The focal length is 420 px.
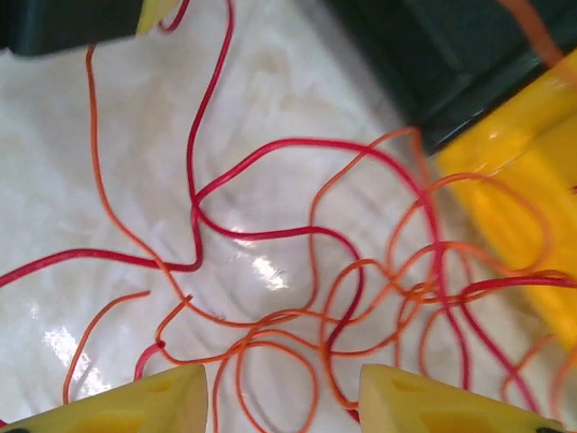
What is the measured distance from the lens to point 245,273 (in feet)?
0.555

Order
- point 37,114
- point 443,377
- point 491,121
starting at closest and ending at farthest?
1. point 491,121
2. point 443,377
3. point 37,114

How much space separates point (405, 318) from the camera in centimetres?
16.4

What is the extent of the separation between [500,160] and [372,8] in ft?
0.226

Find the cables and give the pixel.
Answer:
(282, 230)

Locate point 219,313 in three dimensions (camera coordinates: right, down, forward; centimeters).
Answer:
(-2.7, 3.8, 16.6)

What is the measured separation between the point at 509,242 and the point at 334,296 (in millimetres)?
65

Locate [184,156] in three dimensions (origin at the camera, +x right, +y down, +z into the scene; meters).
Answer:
(-0.044, -0.025, 0.180)

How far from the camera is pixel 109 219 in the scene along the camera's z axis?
175mm

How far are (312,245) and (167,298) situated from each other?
6.2cm

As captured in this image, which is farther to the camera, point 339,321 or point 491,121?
point 339,321

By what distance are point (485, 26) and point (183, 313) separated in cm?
16.0

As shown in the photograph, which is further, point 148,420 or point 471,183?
point 471,183

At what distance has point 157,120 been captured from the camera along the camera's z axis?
0.600 ft

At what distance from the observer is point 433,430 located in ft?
0.230

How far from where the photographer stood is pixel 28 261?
0.172 metres

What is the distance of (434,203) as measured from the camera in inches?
6.78

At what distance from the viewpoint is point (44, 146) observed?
7.17 inches
